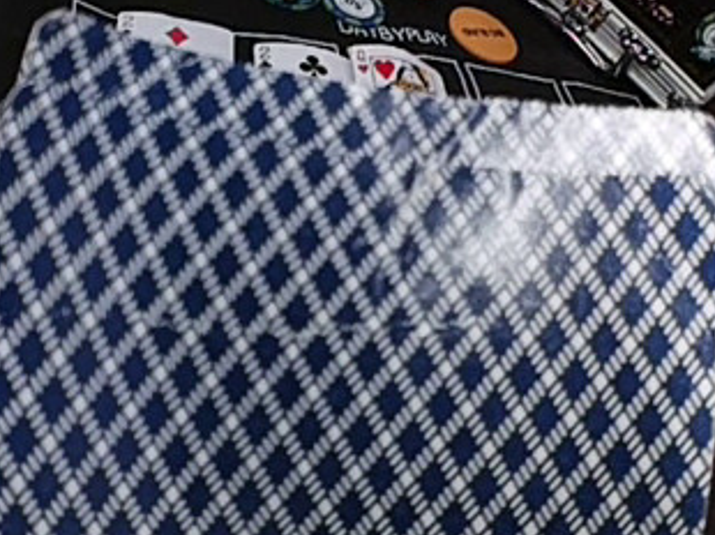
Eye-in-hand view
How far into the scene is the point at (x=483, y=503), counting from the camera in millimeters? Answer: 59 mm
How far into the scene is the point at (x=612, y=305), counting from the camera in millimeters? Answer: 63 mm
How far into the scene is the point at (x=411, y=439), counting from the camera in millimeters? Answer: 59 mm
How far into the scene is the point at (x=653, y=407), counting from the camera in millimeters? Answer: 62 mm
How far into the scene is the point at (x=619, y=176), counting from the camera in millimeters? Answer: 65 mm
